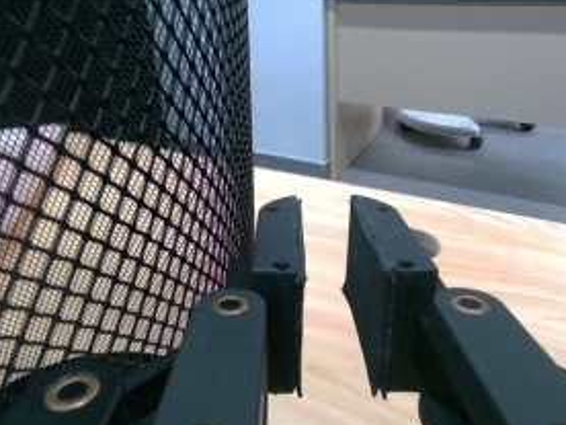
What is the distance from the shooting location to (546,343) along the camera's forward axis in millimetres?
296

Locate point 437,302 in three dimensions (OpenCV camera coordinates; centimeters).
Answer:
(2.5, 1.4, 7.1)

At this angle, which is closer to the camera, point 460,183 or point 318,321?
point 318,321

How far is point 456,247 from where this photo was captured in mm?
390

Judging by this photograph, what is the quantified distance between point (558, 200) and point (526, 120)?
391 millimetres

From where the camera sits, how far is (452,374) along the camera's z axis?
62 millimetres

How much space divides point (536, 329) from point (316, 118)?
1.41m

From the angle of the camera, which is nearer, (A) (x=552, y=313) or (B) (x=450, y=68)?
(A) (x=552, y=313)

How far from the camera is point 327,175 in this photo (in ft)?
5.78

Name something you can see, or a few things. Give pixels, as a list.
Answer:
- mesh [58, 194]

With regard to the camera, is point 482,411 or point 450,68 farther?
point 450,68

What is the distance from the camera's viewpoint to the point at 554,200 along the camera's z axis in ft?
5.04

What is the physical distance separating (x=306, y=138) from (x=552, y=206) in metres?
0.89

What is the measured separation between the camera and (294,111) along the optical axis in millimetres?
1673

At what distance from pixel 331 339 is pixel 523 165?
1755 mm

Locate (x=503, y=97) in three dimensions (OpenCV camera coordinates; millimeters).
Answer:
(661, -344, 1322)

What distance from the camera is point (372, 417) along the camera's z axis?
0.26 m

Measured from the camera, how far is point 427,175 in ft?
5.74
